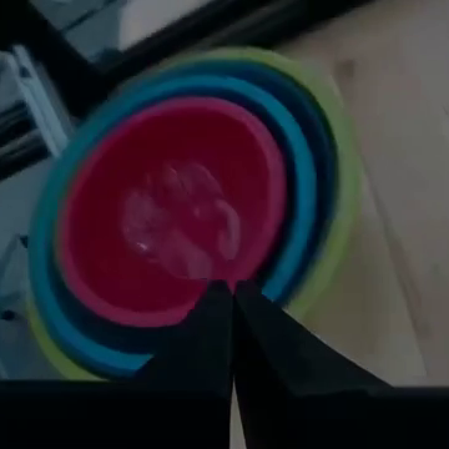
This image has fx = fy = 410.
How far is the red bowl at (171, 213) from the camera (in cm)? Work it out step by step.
True size ≈ 11.7 cm
Opposite edges: (63, 276), (276, 144)
Apparent size = √((276 − 63)² + (276 − 144)²) = 251 px
Depth = focal length × true size / apparent size = 410 × 11.7 / 251 = 19.1 cm
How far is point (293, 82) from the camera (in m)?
0.193
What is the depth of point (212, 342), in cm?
7.0
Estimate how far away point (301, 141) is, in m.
0.178
